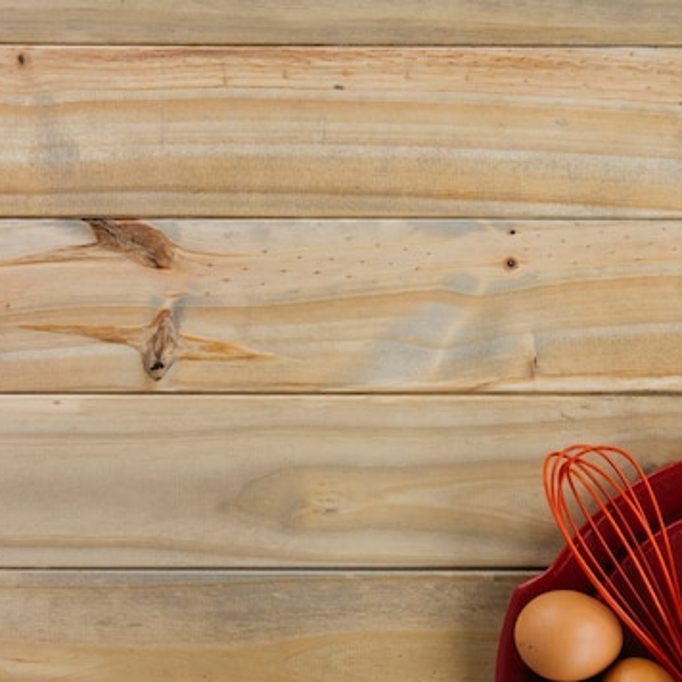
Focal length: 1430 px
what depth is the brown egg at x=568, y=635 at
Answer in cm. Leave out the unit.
75.0
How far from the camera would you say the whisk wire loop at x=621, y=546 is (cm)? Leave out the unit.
80.9
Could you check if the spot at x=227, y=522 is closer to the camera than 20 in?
No
